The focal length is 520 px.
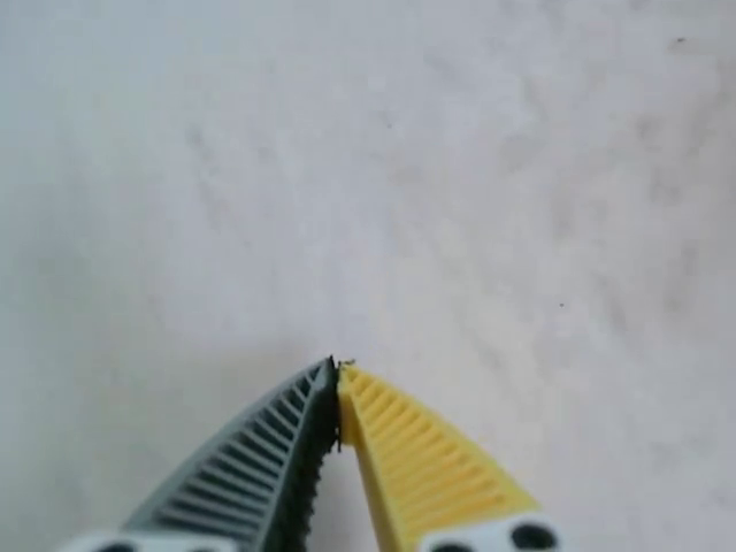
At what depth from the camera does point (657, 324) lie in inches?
5.35

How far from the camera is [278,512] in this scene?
0.271ft

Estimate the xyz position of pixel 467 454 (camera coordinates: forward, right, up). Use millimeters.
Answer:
(93, 18, -32)

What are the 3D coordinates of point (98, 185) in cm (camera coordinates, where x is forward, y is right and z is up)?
(16.9, -8.8, 3.0)

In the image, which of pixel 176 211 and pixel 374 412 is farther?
pixel 176 211

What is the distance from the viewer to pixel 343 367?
12.3 centimetres

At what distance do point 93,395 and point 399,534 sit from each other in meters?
0.113

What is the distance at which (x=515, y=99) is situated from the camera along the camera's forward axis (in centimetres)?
15.6

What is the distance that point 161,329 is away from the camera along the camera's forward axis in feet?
0.504

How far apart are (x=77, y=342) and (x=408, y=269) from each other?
102 mm

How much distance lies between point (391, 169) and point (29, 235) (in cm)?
11.9

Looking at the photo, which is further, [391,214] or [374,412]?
[391,214]

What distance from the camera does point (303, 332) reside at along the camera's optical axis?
0.485 ft

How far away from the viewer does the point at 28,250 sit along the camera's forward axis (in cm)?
16.7

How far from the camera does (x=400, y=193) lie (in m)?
0.154

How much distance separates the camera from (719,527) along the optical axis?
0.123 m

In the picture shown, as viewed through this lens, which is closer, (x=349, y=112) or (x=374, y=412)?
(x=374, y=412)

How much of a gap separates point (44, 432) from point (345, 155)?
0.121 meters

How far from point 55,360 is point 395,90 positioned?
132mm

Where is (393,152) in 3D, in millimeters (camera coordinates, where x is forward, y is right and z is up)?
(157, 7, 38)
